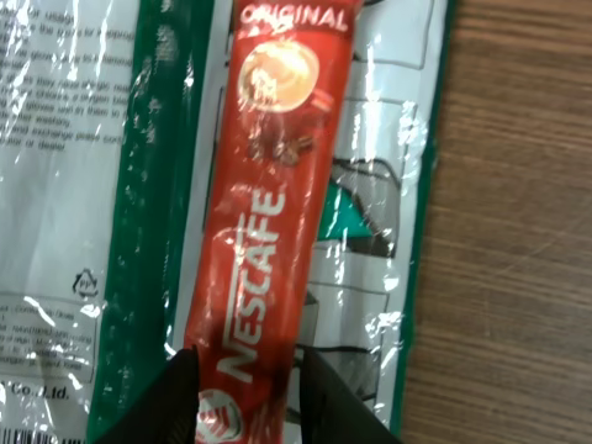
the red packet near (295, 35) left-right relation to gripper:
right
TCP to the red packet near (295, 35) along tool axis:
28 mm
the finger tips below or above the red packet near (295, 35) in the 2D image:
below
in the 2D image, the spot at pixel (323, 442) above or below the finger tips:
below
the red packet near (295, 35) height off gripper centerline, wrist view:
up by 72 mm
